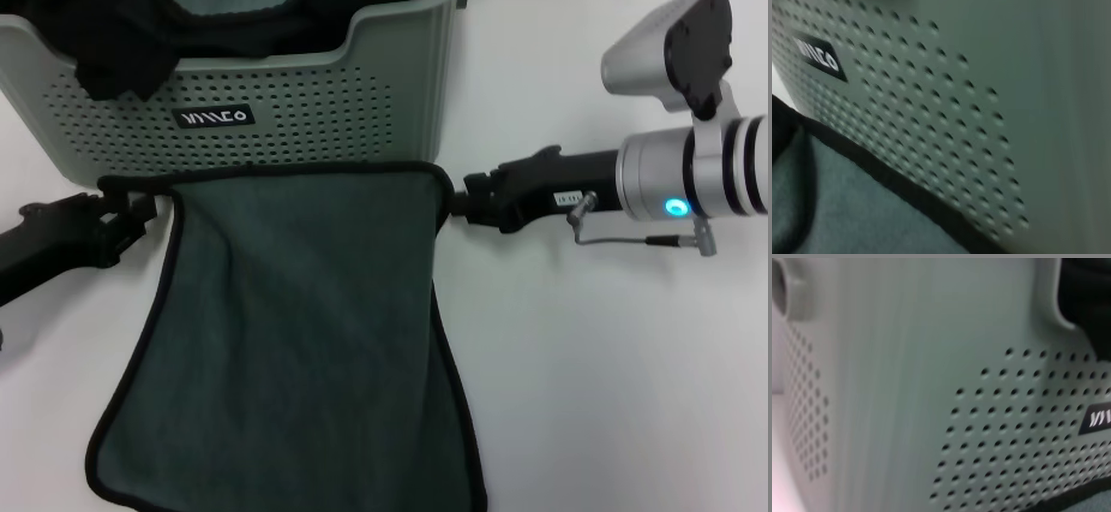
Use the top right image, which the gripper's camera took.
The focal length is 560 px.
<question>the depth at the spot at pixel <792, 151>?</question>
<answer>400 millimeters.</answer>
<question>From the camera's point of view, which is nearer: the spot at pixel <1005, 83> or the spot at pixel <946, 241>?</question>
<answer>The spot at pixel <1005, 83>.</answer>
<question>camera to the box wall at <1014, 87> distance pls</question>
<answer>209 millimeters.</answer>
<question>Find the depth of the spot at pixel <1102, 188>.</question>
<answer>213 millimeters.</answer>
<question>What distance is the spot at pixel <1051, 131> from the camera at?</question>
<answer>209 millimeters.</answer>
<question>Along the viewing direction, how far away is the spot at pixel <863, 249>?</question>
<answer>334 millimeters.</answer>
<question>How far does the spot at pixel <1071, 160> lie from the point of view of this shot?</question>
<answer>211 millimeters.</answer>
